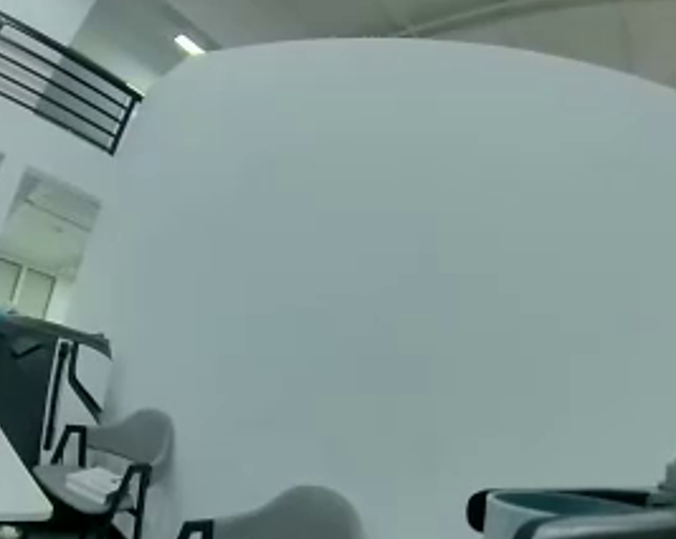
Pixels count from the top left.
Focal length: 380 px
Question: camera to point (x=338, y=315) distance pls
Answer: 1.330 m.

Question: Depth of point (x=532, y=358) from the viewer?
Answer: 0.978 m.

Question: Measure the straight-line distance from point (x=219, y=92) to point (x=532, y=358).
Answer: 2.517 m.

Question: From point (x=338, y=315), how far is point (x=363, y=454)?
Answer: 0.476 m.

